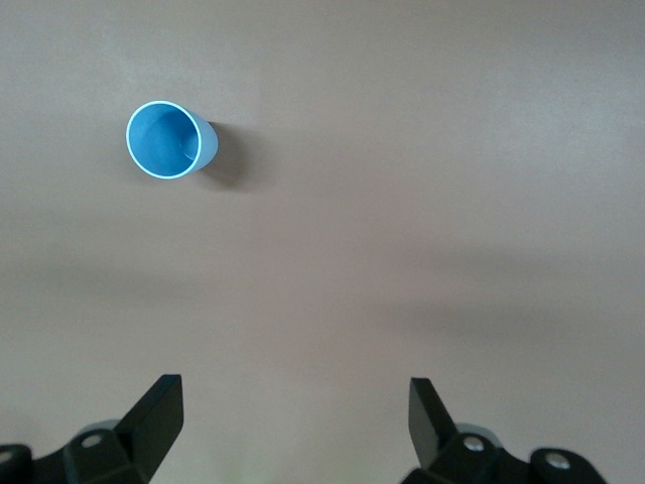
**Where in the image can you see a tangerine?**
I can't answer that: there isn't a tangerine in the photo.

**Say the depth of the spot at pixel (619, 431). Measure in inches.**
Estimated at 22.4 in.

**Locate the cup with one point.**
(172, 139)

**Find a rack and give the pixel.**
I don't see a rack.

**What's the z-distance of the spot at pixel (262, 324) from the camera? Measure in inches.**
The camera is 21.7 in from the spot at pixel (262, 324).

